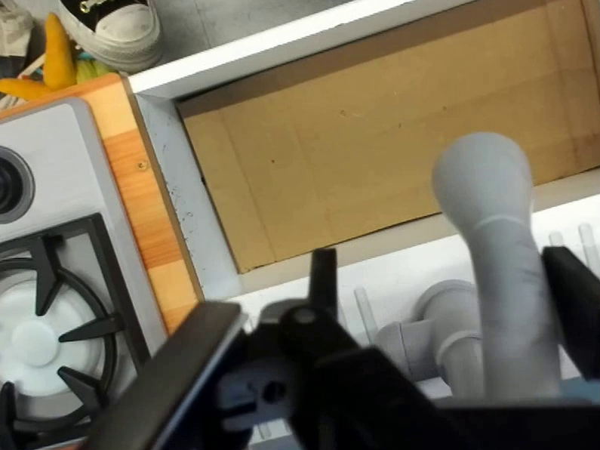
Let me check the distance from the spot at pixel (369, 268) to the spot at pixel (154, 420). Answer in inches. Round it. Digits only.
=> 11
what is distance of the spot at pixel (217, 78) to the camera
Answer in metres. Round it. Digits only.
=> 0.41
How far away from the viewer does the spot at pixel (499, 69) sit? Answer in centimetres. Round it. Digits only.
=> 41
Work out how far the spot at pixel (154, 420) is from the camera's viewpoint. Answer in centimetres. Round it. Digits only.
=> 9
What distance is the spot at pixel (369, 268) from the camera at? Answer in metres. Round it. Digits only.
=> 0.36
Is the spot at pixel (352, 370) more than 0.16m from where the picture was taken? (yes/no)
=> No
